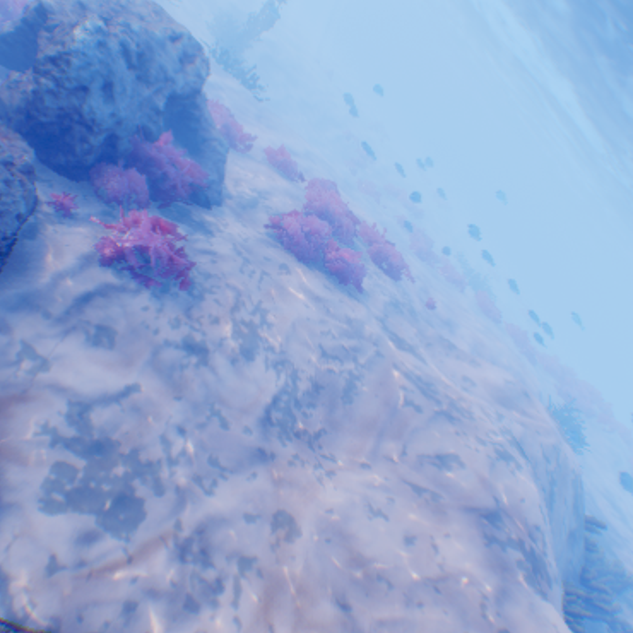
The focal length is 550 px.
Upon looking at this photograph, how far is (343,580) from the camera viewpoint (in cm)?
661

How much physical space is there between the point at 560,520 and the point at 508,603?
240 inches

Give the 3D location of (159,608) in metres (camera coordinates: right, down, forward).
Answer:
(-1.45, 2.65, 5.54)

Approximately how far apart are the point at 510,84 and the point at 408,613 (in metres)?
58.9

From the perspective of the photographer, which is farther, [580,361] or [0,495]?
[580,361]

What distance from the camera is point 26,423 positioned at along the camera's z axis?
592 centimetres

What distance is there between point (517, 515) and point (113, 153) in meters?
8.70

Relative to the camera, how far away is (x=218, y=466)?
23.5 ft

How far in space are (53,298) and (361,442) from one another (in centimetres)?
499

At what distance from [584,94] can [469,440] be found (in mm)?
30179

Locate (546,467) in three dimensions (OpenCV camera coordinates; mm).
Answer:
(4856, 3076, 12059)

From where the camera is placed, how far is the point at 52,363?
646cm

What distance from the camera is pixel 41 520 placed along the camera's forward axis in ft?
17.8

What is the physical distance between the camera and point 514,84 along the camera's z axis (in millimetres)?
52606

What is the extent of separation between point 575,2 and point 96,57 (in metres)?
22.3

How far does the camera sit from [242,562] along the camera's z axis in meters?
6.32

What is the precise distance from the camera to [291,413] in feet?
28.5

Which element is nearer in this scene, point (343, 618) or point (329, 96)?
point (343, 618)

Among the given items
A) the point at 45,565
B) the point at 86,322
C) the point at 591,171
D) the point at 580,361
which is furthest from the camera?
the point at 580,361

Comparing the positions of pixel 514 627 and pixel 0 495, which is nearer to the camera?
pixel 0 495

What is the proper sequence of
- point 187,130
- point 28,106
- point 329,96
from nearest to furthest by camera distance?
1. point 28,106
2. point 187,130
3. point 329,96

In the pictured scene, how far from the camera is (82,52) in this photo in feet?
25.3

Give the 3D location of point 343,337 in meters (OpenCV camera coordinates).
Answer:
(0.50, 0.32, 10.47)
